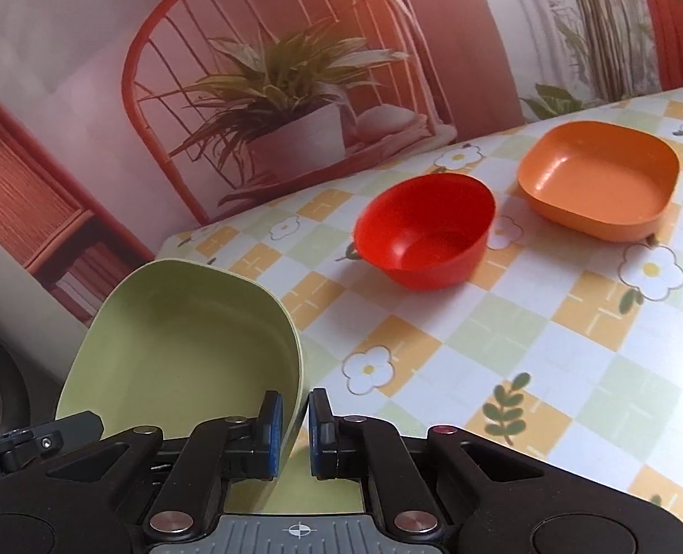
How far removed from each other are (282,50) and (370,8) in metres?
0.129

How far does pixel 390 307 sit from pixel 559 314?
5.45 inches

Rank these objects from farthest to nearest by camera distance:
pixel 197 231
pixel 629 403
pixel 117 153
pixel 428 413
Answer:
pixel 197 231 > pixel 117 153 > pixel 428 413 > pixel 629 403

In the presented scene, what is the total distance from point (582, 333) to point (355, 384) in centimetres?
17.2

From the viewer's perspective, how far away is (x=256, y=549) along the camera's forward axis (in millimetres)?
48

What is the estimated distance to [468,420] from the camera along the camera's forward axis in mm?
248

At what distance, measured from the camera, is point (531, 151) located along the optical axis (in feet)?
1.168

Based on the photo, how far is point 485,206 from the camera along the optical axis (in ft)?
1.040

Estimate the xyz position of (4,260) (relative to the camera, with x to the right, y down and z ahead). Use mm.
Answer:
(-982, -67, 924)

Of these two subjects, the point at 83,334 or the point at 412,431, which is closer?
the point at 412,431

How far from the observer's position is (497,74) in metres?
0.529

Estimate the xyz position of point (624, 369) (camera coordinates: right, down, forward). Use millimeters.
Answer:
(187, 55, 220)

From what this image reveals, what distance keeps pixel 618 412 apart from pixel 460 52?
0.499 metres

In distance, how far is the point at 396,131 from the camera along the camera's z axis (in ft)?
1.936

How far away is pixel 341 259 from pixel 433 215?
10.3cm

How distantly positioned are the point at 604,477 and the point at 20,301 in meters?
1.438

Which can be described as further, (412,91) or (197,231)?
(197,231)

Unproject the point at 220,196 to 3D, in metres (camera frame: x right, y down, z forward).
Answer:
(-0.191, -0.131, 0.635)

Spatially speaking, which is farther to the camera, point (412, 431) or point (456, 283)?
point (456, 283)

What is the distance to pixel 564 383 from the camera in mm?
235

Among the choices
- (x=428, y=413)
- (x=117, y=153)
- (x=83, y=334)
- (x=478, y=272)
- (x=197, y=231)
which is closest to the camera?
(x=428, y=413)

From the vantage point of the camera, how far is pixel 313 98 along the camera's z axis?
545mm

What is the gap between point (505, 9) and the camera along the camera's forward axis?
46.0cm
